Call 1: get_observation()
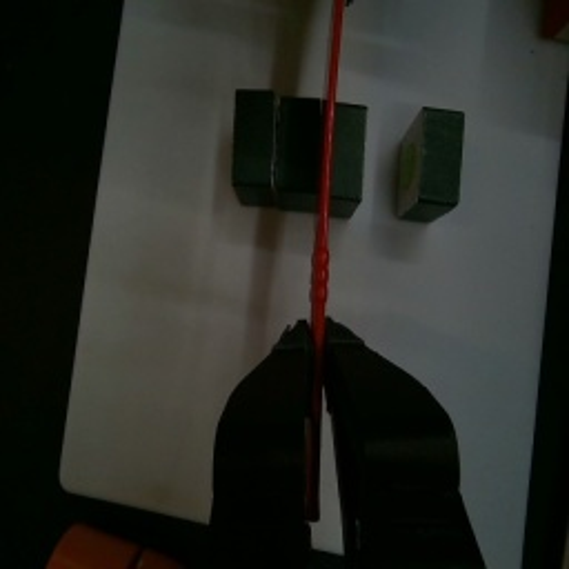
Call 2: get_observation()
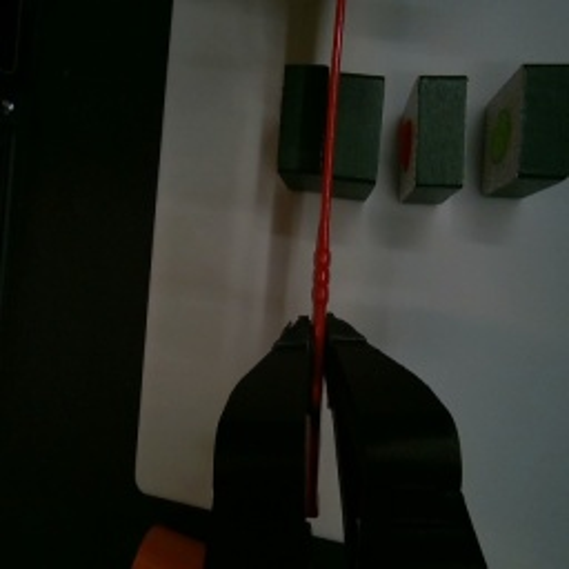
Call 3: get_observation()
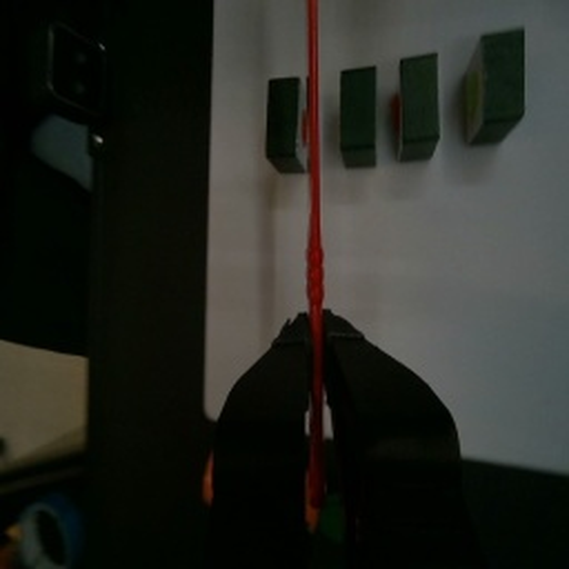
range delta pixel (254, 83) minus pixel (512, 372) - 35 mm.
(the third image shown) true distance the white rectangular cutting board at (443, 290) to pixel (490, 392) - 58 mm.
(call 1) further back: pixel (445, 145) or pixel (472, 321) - Pixel (472, 321).
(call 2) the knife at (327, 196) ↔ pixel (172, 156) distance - 126 mm.
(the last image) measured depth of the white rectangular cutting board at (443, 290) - 232 mm.
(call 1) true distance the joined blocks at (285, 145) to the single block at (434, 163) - 79 mm.
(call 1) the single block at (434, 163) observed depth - 182 mm.
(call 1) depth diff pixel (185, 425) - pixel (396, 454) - 140 mm.
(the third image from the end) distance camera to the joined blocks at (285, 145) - 180 mm.
